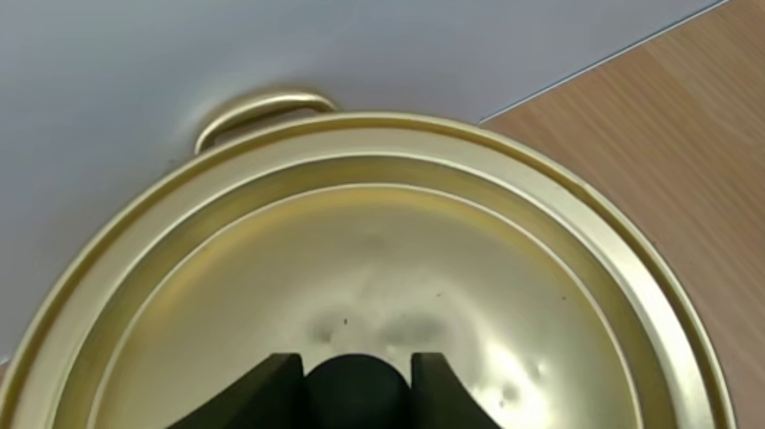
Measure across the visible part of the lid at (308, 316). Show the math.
True size ≈ 16.1 cm
Opposite edges: (54, 288), (716, 362)
Size in pixels = sqrt((716 - 54)^2 + (362 - 288)^2) = 666 px
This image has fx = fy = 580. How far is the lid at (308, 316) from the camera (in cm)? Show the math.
Distance from the camera = focal length * true size / size in pixels = 580 * 16.1 / 666 = 14.0 cm
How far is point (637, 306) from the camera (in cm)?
14.2
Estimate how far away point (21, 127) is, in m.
0.142
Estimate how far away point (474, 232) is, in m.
0.155
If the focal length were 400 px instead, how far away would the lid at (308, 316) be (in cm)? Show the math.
Distance from the camera = focal length * true size / size in pixels = 400 * 16.1 / 666 = 9.7 cm
